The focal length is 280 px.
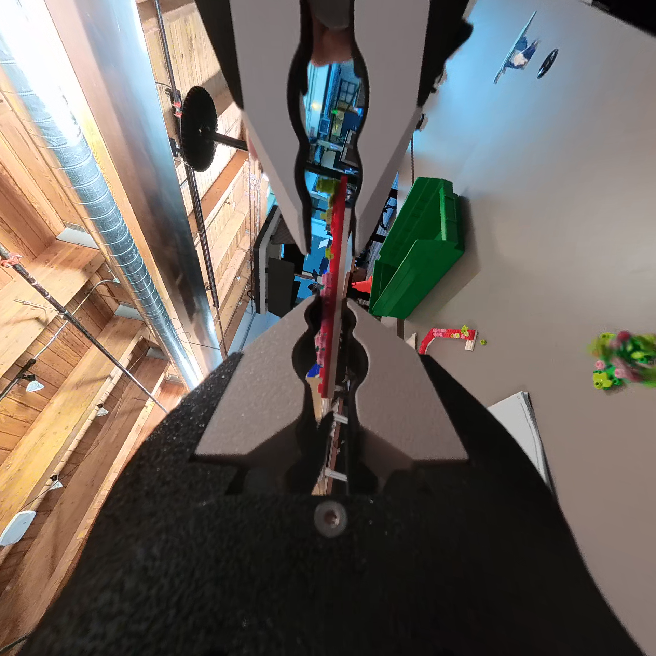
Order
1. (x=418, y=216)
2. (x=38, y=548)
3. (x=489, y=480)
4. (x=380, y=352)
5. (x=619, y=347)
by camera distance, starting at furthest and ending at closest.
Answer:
(x=38, y=548) → (x=418, y=216) → (x=619, y=347) → (x=380, y=352) → (x=489, y=480)

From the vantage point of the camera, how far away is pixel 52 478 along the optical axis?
3.15m

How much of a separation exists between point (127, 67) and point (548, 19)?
2305 mm

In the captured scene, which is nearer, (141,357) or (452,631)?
(452,631)

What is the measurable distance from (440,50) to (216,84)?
20.206ft

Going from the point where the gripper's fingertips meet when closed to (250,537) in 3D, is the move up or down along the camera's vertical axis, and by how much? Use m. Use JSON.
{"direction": "down", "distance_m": 0.051}

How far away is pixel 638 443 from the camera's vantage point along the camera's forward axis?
8.24 inches

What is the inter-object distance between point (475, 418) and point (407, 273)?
558 millimetres

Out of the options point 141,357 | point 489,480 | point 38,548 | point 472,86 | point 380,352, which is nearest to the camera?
point 489,480

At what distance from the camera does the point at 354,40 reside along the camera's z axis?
97 millimetres

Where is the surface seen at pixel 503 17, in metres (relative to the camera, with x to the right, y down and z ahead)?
(0.427, -0.755, 0.669)

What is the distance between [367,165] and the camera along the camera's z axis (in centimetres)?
11.4

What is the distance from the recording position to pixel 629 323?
0.770ft

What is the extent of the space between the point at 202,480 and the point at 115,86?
2.72 m

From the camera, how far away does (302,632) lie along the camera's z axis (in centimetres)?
3.8

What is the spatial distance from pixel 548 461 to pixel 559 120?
442 mm

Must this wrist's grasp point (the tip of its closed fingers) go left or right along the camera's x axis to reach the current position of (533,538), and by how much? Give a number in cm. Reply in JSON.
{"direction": "right", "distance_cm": 3.8}

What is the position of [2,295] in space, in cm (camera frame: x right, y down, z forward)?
(-255.7, -25.4, 216.5)

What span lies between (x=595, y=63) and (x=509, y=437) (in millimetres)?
534

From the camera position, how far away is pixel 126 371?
10.316ft

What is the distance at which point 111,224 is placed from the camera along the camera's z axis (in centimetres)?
207.4

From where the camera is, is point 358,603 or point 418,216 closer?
point 358,603

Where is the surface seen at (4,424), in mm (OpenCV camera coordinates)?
(-2945, 881, 2504)

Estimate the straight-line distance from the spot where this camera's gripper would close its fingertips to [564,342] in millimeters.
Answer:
284

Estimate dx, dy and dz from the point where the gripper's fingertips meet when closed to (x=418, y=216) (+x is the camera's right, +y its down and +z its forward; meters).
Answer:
(0.228, -0.267, 0.545)

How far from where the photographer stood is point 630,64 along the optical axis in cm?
29.5

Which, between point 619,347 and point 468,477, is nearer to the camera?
point 468,477
